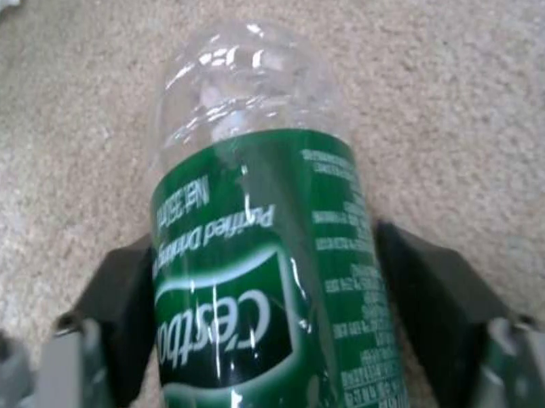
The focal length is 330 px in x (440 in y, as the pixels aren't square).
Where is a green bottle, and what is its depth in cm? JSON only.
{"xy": [280, 367], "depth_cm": 8.3}
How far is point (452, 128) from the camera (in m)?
0.142
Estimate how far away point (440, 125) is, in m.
0.143
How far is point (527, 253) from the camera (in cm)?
12.4
